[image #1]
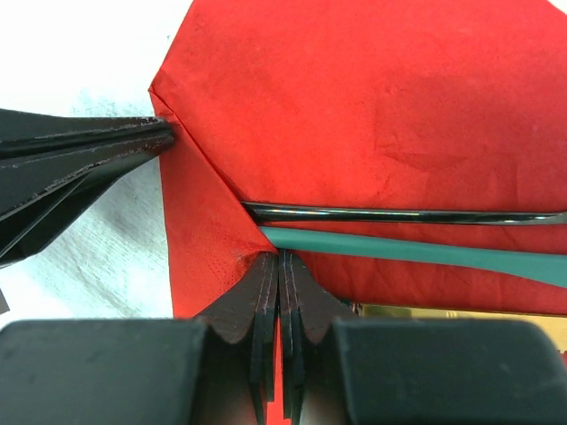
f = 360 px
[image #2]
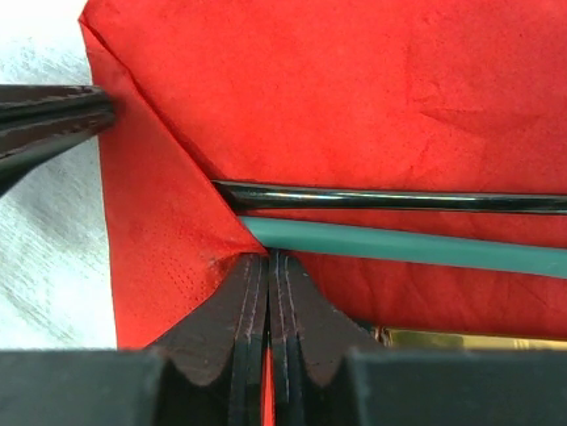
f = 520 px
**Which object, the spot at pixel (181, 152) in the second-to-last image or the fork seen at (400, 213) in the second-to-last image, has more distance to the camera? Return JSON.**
{"result": "spot at pixel (181, 152) in the second-to-last image"}

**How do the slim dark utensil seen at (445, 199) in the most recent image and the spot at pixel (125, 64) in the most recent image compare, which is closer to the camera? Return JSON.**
{"result": "slim dark utensil seen at (445, 199) in the most recent image"}

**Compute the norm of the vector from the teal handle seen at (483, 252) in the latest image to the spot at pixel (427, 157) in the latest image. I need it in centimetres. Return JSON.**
{"result_cm": 2.7}

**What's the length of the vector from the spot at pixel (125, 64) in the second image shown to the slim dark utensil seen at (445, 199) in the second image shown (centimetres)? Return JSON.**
{"result_cm": 9.7}

